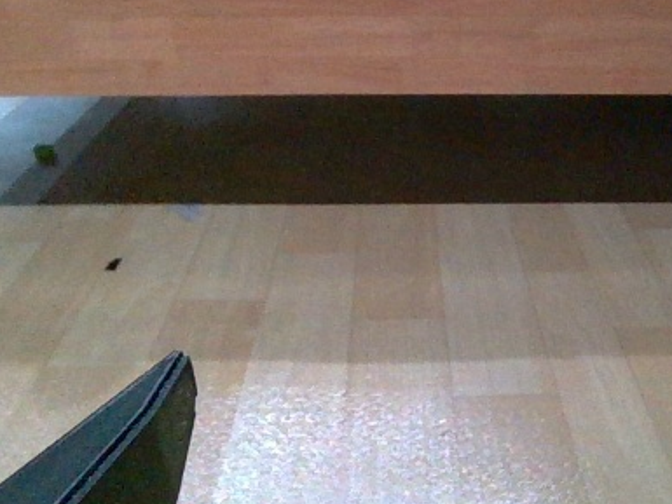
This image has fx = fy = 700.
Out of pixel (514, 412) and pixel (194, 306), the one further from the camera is pixel (194, 306).
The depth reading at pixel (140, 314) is 1.025m.
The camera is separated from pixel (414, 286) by 1.030m.
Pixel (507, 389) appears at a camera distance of 0.855m.
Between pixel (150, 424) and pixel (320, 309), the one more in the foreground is pixel (150, 424).
